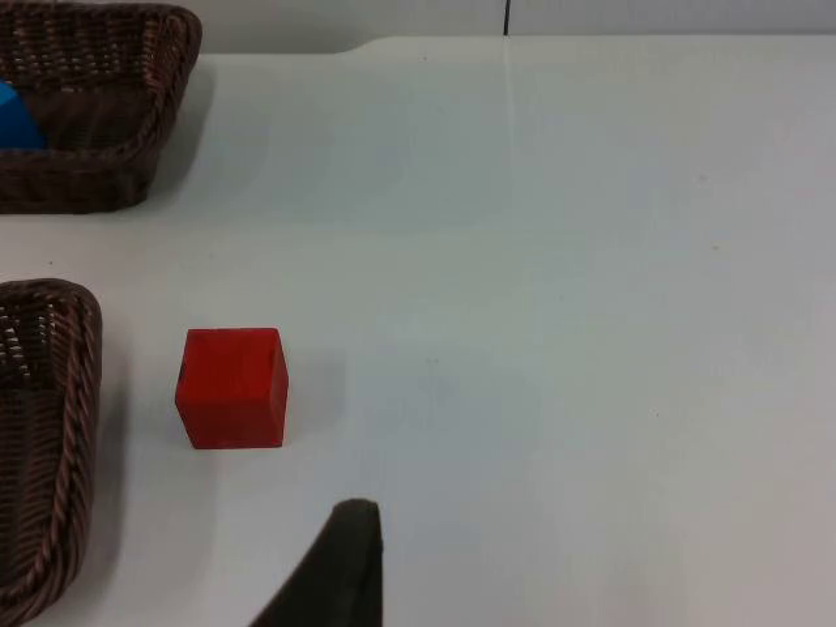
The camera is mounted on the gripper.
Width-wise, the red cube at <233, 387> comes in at 63 mm.
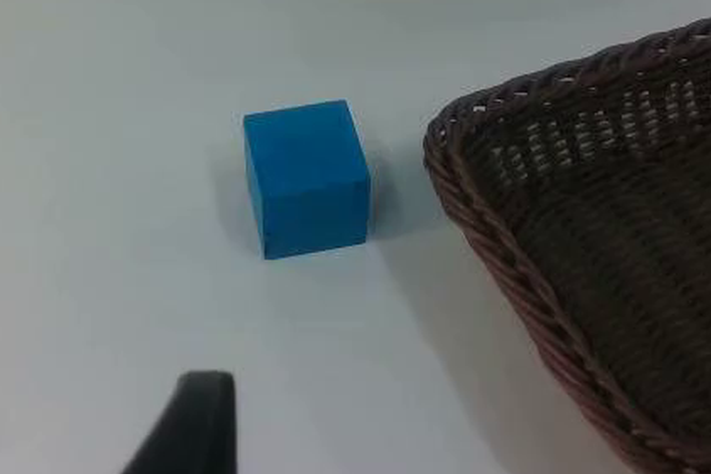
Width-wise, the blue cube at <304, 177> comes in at 52 mm.
